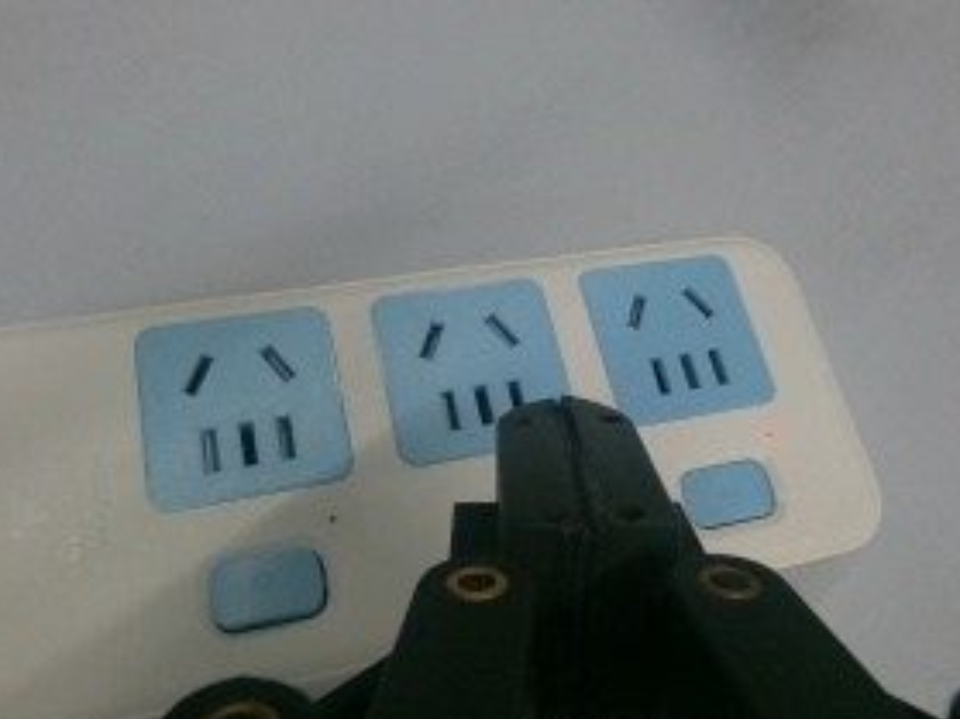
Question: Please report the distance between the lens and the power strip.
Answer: 5.0 inches.

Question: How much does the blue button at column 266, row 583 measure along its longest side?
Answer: 0.7 inches.

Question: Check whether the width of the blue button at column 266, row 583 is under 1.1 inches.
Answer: Yep.

